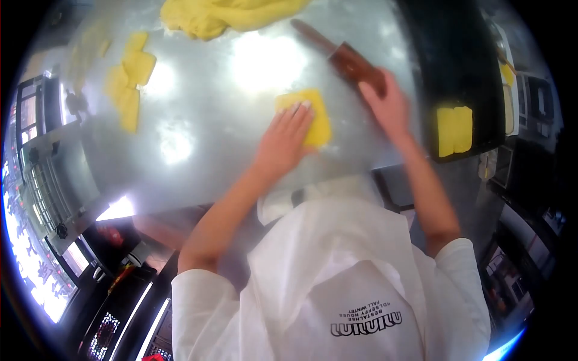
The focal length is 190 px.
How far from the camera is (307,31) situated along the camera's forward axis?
26.1 centimetres

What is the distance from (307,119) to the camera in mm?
370

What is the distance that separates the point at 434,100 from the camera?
0.329m

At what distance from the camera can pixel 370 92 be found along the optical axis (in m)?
0.295

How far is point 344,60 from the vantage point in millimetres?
276

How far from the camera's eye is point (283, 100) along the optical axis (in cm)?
36.3

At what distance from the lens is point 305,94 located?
364 mm

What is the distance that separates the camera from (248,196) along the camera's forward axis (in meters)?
0.354

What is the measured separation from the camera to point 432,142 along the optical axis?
35.7 centimetres
